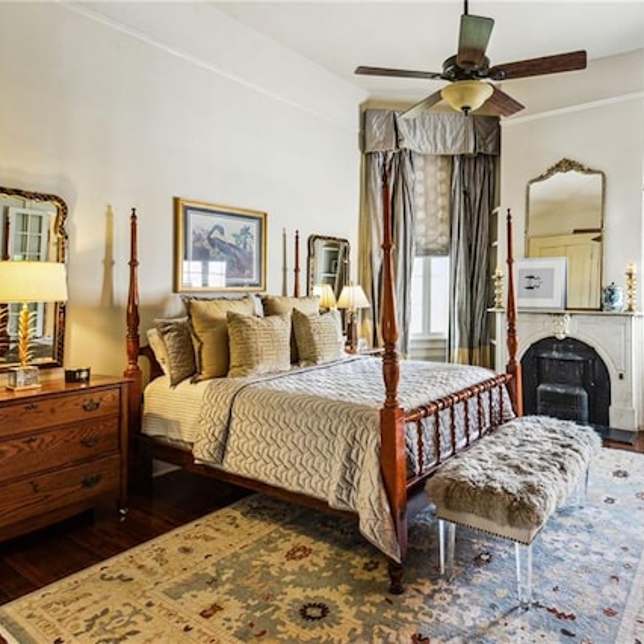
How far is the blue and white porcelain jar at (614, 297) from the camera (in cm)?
471.1
